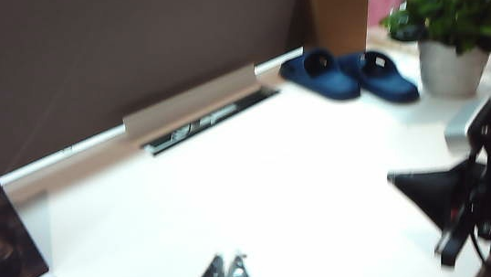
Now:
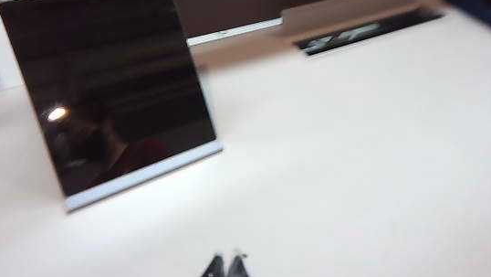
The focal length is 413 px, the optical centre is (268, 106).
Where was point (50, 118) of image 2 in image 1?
out of view
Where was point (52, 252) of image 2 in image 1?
out of view
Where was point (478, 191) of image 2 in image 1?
[299, 258]
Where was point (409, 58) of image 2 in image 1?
[249, 138]
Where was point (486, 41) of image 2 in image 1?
[316, 108]
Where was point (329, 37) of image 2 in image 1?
[177, 132]
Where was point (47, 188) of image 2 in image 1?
out of view
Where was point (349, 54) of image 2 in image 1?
[194, 146]
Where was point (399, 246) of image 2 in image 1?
out of view
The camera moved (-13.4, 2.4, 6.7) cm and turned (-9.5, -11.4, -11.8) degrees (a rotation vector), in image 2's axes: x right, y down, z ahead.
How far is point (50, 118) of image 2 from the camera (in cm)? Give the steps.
In image 1: out of view, so can't triangulate
Estimated depth ~ 46.8 cm
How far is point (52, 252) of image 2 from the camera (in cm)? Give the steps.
In image 1: out of view, so can't triangulate
Estimated depth ~ 41.4 cm
